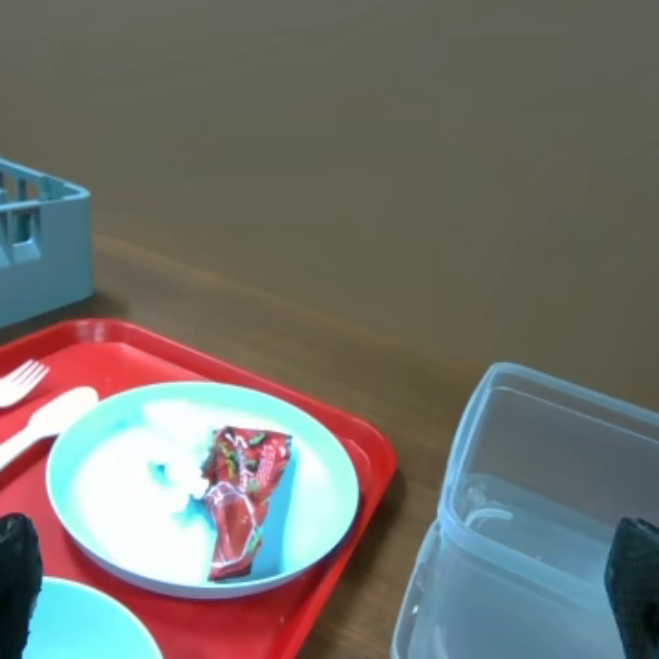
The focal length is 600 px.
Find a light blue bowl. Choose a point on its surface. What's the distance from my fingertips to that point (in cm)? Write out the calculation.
Where the fingertips would meet: pixel (322, 545), depth ≈ 9.5 cm
Light blue bowl: pixel (149, 542), depth ≈ 31.6 cm
Ahead = object depth - fingertip depth = 31.6 - 9.5 = 22.1 cm
Right of the fingertips ≈ -9.3 cm
Down from the fingertips ≈ 8.0 cm
Straight-line distance = sqrt(ahead^2 + right^2 + down^2) = sqrt(22.1^2 + (-9.3)^2 + 8.0^2) = 25.3 cm
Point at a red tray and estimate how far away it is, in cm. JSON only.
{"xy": [107, 356], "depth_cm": 48.4}
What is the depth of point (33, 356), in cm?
45.5
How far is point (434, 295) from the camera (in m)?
0.614
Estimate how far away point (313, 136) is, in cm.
60.6
